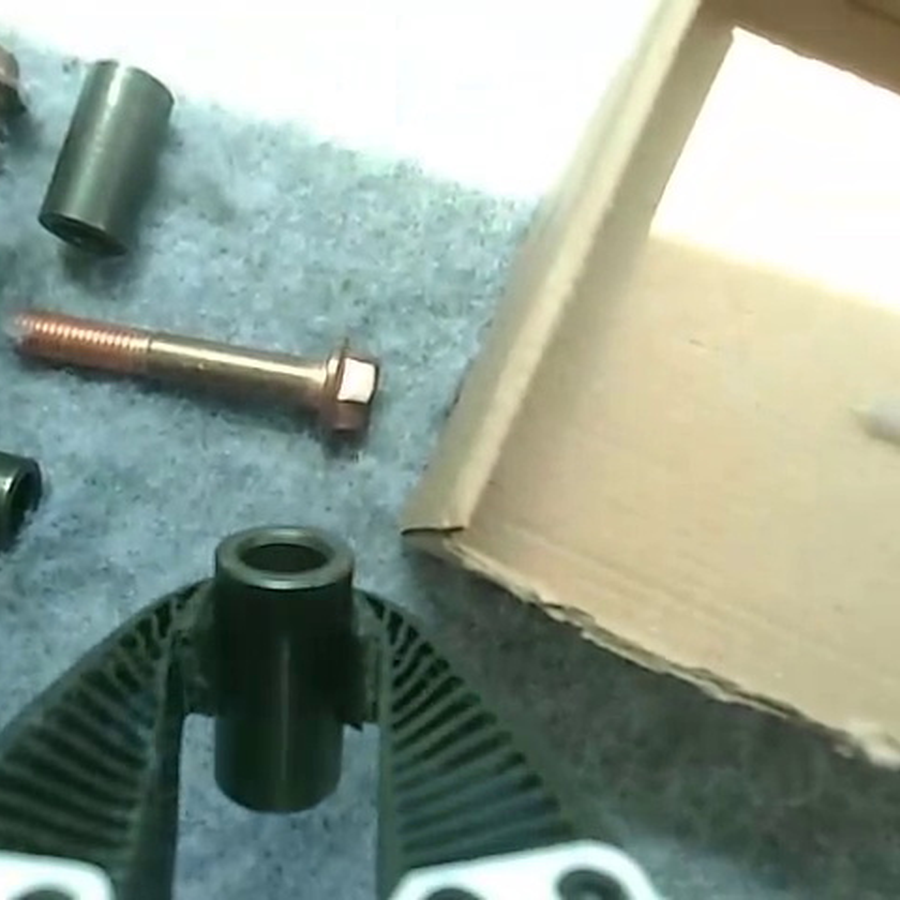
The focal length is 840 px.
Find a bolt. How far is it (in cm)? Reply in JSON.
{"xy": [195, 359], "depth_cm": 16.7}
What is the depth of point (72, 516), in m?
0.170
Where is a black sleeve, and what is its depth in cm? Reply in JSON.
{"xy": [280, 687], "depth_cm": 10.6}
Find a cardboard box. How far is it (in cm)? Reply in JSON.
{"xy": [681, 486], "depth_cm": 17.3}
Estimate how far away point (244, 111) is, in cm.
18.2
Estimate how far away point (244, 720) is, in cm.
10.9
